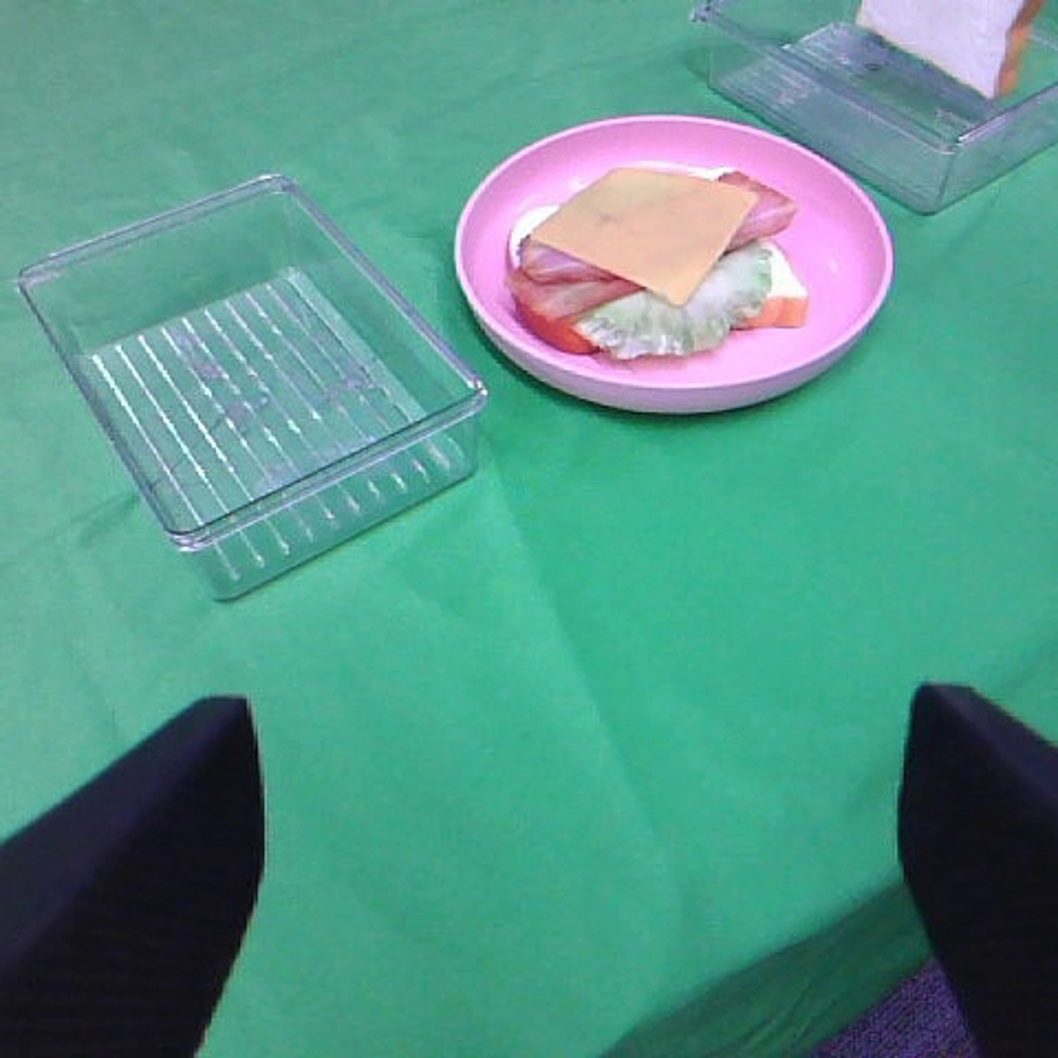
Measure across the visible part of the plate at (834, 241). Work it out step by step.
True span ≈ 20.7 cm
Opposite edges: (457, 264), (891, 264)
Apparent span = 891 - 457 = 434 px
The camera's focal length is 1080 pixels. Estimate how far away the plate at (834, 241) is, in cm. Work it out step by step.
Distance from the camera = focal length · true span / apparent span = 1080 · 20.7 / 434 = 51.5 cm
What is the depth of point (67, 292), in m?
0.504
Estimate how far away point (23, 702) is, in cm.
40.1
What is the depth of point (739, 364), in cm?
50.6
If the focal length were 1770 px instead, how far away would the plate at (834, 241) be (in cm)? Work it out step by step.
Distance from the camera = focal length · true span / apparent span = 1770 · 20.7 / 434 = 84.4 cm
